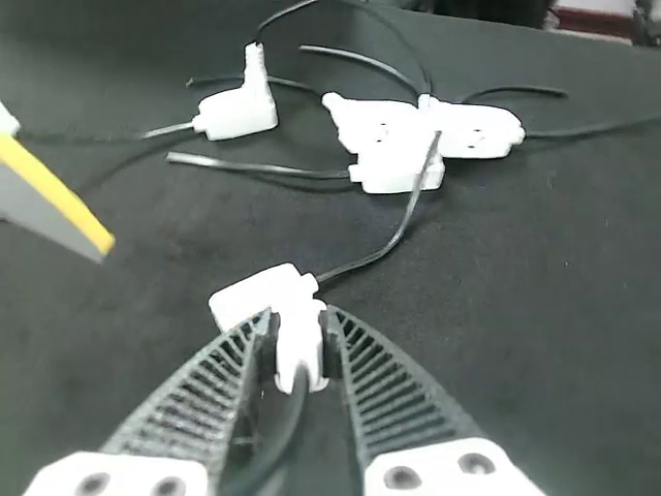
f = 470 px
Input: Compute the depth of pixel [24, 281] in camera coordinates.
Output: About 0.268 metres.
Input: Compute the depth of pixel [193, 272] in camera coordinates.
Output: About 0.268 metres.
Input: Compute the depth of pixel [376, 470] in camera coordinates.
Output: About 0.074 metres.
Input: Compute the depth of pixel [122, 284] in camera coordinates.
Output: About 0.265 metres.
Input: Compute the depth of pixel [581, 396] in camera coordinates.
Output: About 0.227 metres.
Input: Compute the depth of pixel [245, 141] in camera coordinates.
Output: About 0.318 metres.
